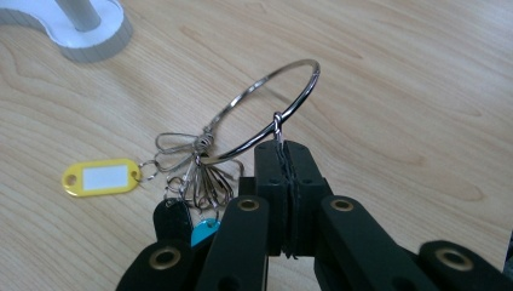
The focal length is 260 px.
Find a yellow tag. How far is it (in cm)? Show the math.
Position in the image: (109, 176)
Edges: (61, 181), (141, 173)
Size in pixels = √((141 - 61)² + (181 - 173)²) = 80 px
Real size ≈ 4.9 cm
Depth = focal length · real size / size in pixels = 260 · 4.9 / 80 = 15.9 cm
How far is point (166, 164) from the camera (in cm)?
17.5
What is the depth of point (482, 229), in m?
0.17
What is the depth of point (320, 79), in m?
0.21
